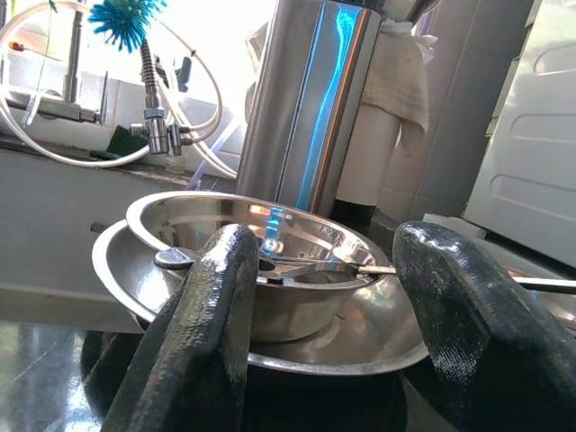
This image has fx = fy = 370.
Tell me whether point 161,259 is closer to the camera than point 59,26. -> Yes
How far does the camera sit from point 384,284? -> 23.2 cm
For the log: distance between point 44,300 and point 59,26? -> 42.6 cm
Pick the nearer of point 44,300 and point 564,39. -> Point 564,39
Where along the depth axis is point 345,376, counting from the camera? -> 13.9 cm
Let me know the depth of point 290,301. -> 16.6 cm
